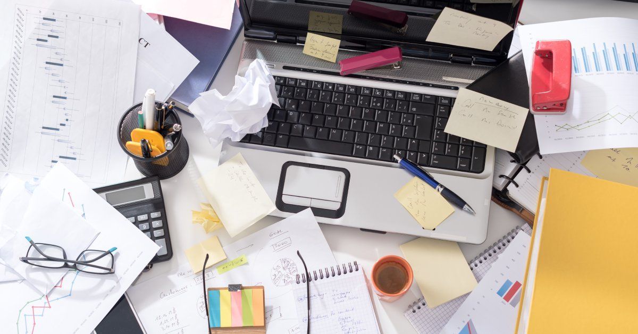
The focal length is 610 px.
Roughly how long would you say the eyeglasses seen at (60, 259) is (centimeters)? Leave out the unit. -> 13
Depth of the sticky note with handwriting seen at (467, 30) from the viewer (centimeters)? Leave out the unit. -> 89
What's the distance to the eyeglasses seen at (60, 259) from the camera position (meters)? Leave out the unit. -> 0.84
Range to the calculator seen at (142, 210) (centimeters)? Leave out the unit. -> 89
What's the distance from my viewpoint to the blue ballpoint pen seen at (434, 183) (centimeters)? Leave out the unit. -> 87
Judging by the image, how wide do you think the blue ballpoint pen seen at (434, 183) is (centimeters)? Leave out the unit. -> 1
